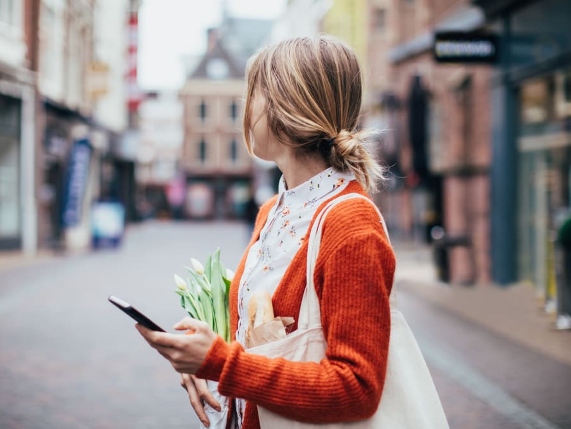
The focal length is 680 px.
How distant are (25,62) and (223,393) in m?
17.4

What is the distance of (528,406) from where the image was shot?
4535 millimetres

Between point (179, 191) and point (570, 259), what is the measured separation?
50216 millimetres

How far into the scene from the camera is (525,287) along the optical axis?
1066cm

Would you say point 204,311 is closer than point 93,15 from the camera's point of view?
Yes

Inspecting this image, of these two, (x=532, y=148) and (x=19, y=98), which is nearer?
(x=532, y=148)

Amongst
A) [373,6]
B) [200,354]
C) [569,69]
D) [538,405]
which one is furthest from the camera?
[373,6]

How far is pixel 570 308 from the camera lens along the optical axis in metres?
7.11

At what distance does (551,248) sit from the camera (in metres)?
8.04

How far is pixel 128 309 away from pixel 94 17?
26.3 metres

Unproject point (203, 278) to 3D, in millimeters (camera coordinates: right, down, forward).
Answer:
(-214, 168, 1781)

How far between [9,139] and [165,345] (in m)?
17.4

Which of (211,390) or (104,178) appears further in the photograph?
(104,178)

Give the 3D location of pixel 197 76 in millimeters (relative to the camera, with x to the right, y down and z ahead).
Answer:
(-7172, -11253, 55326)

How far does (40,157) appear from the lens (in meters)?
17.9

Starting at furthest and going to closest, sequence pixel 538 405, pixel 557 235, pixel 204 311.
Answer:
pixel 557 235, pixel 538 405, pixel 204 311

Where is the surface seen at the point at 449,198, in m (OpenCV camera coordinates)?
(3.30, -0.32, 13.71)

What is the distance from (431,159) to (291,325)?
18793 mm

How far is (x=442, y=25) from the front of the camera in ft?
46.1

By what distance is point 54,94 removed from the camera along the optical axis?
19.8m

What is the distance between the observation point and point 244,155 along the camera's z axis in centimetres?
5514

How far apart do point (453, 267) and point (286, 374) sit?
1234 centimetres

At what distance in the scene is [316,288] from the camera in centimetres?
139
